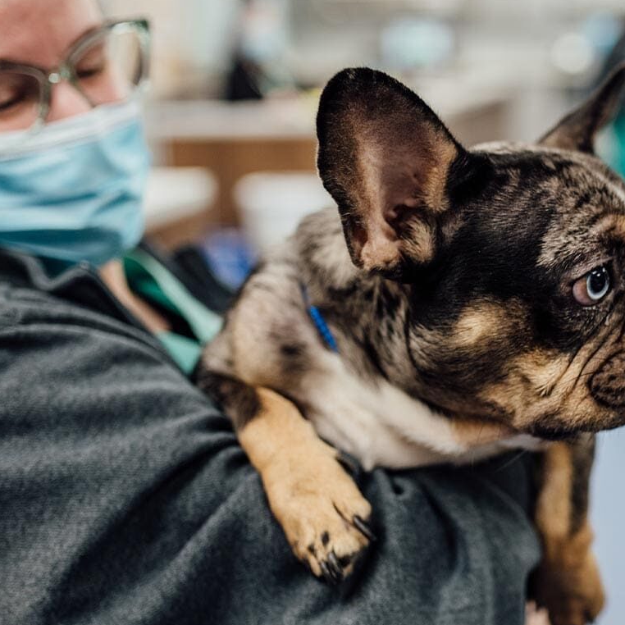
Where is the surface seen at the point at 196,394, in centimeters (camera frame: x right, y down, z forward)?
(-15, 11, 109)

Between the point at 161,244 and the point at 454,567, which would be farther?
the point at 161,244

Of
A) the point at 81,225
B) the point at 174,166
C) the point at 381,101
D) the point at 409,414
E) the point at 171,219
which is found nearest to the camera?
the point at 381,101

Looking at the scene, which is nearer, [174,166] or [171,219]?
[171,219]

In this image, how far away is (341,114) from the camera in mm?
850

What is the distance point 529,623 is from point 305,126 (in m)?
4.86

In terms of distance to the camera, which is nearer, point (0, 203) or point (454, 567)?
point (454, 567)

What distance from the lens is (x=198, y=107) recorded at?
6.96 metres

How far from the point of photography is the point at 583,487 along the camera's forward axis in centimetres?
116

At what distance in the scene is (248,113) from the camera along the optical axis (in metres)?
6.44

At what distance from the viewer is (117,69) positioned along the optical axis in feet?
4.99

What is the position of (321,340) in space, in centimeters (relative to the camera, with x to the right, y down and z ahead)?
(1, 4, 113)

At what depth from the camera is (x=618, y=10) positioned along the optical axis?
1040cm

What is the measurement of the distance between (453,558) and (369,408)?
0.23 metres

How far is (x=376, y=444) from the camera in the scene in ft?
3.61

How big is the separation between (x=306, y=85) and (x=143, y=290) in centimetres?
755

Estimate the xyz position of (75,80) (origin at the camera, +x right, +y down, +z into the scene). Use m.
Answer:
(-0.36, -0.36, 1.28)

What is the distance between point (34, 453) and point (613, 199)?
0.72m

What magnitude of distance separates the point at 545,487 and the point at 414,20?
34.1 ft

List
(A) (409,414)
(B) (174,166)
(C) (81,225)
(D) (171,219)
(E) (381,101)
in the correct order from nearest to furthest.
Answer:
(E) (381,101)
(A) (409,414)
(C) (81,225)
(D) (171,219)
(B) (174,166)

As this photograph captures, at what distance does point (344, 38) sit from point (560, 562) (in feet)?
36.1

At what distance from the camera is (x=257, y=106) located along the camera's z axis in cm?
700

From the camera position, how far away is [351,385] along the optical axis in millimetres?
1112
